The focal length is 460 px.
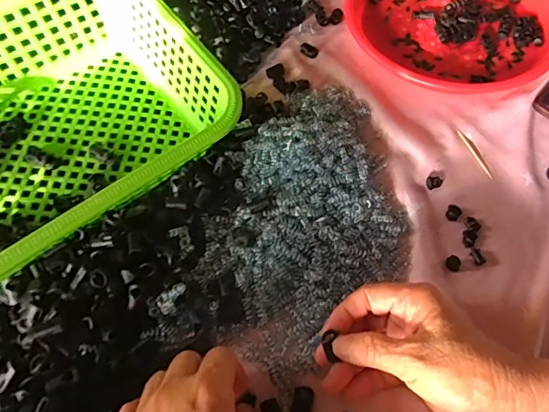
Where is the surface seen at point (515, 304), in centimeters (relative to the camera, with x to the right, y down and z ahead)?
(19.9, 8.0, 36.9)

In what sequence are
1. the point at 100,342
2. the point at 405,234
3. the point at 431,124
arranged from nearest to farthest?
1. the point at 100,342
2. the point at 405,234
3. the point at 431,124

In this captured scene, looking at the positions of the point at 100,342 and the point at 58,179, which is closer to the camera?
the point at 100,342

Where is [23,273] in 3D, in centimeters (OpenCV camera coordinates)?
(-18.3, 4.7, 38.7)

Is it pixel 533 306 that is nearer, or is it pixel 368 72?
pixel 533 306

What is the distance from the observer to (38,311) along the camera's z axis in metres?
0.37

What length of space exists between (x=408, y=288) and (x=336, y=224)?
3.77 inches

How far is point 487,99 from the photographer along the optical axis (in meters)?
0.46

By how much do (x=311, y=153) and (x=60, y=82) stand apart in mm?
257

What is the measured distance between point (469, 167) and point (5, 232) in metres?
0.41

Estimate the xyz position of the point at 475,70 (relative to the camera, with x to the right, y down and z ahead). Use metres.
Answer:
(0.228, -0.153, 0.482)

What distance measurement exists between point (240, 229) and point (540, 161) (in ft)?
0.98

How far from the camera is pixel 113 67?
485 millimetres

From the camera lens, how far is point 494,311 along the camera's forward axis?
369 millimetres

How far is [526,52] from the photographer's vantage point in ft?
1.60

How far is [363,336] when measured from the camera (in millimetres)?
324

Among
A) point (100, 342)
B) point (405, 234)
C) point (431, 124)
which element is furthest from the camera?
point (431, 124)

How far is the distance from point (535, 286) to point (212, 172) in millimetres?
291

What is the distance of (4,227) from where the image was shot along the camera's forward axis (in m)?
0.42

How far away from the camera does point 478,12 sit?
0.52 metres

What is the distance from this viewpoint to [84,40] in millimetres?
473

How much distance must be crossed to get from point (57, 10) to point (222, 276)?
0.945ft

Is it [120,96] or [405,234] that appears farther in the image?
[120,96]
